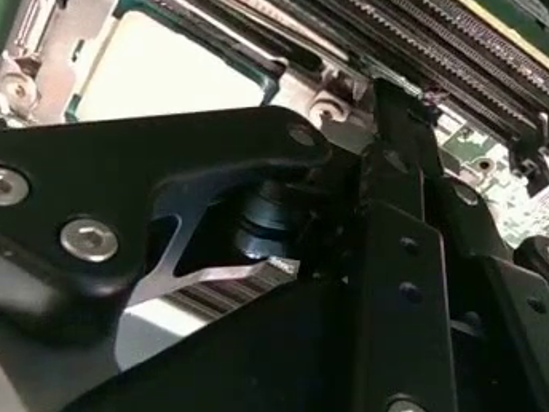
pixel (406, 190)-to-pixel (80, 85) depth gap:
2.2 inches
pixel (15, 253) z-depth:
2.7 inches
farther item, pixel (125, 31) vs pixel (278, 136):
pixel (125, 31)
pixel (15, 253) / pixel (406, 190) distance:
2.6 inches
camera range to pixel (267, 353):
2.9 inches
